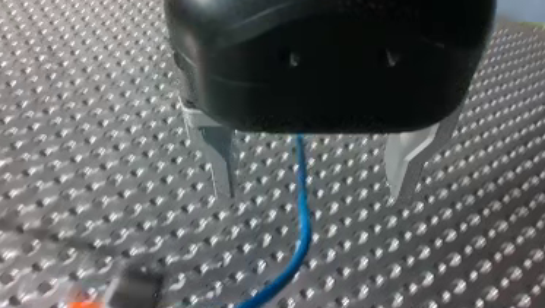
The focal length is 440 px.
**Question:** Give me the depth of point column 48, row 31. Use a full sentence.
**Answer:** The camera sees point column 48, row 31 at a depth of 403 millimetres.

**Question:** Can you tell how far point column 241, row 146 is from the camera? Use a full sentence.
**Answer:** Point column 241, row 146 appears at a camera distance of 329 millimetres.

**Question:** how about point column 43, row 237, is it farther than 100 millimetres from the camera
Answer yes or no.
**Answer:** yes

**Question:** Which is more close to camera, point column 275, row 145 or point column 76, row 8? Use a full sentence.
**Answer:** Depth-wise, of point column 275, row 145 and point column 76, row 8, the nearer is point column 275, row 145.

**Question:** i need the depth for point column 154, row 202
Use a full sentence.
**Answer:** The distance between the lens and point column 154, row 202 is 276 millimetres.

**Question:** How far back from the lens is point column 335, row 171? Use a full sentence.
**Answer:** The camera sees point column 335, row 171 at a depth of 330 millimetres.

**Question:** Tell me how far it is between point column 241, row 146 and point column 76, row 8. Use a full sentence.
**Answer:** A string stretched from point column 241, row 146 to point column 76, row 8 would measure 247 millimetres.

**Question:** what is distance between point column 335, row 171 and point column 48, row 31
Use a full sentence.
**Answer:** Point column 335, row 171 and point column 48, row 31 are 285 millimetres apart.

